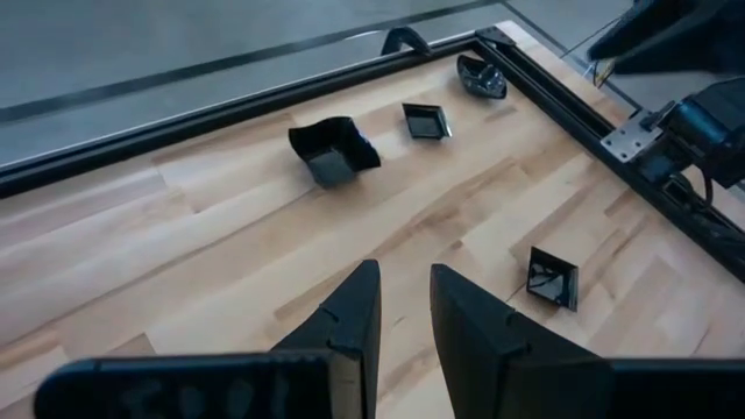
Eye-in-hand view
range to the board at <179, 251> from gripper tips	32.1 cm.
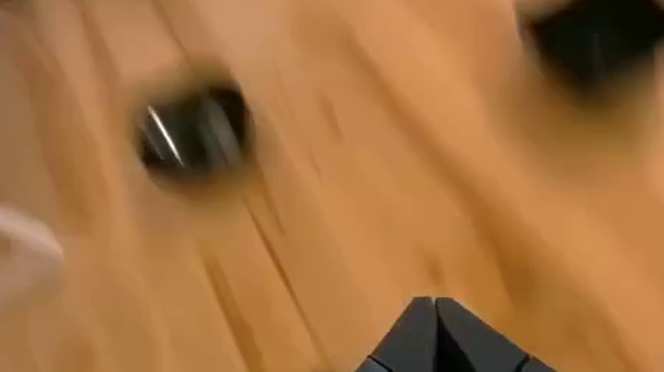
range to the square black dish at <597, 38> from gripper tips	27.8 cm.
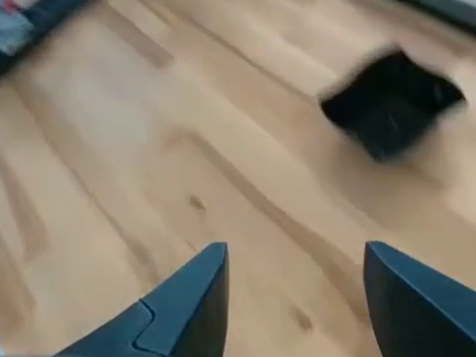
range to the square black dish at <386, 108> from gripper tips	30.3 cm.
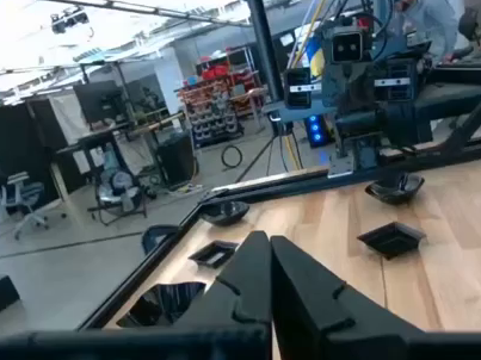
range to the small dark plate at <217, 252> from gripper tips	44.8 cm.
